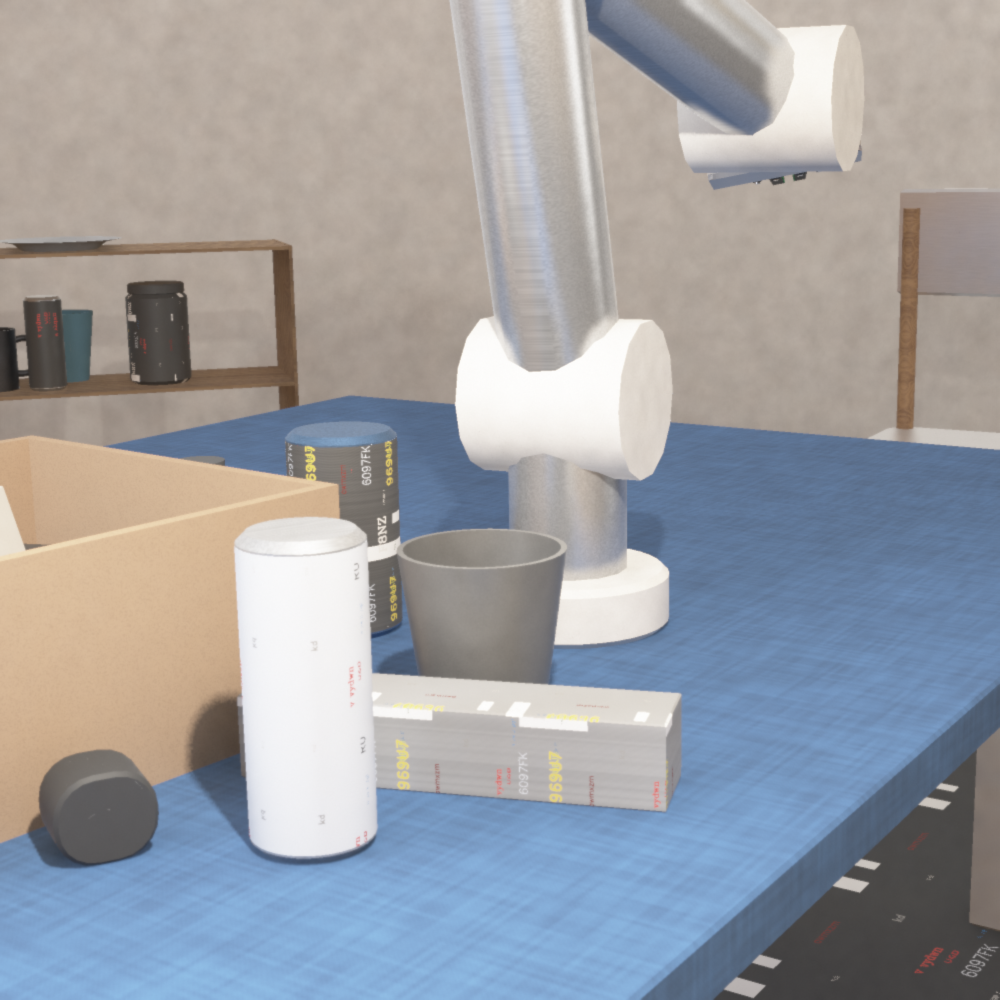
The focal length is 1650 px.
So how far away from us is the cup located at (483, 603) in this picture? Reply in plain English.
The cup located at (483, 603) sits 77.7 cm from the camera.
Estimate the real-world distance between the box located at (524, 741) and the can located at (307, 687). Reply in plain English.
A straight line from the box located at (524, 741) to the can located at (307, 687) would be 11.8 cm long.
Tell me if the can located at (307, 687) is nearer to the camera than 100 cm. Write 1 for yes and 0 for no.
1
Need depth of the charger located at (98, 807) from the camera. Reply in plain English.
The camera sees the charger located at (98, 807) at a depth of 66.5 cm.
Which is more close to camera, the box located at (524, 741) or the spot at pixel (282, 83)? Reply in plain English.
Comparing the box located at (524, 741) and the spot at pixel (282, 83), the smaller distance from the camera belongs to the box located at (524, 741).
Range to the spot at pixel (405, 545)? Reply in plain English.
The spot at pixel (405, 545) is at a depth of 82.0 cm.
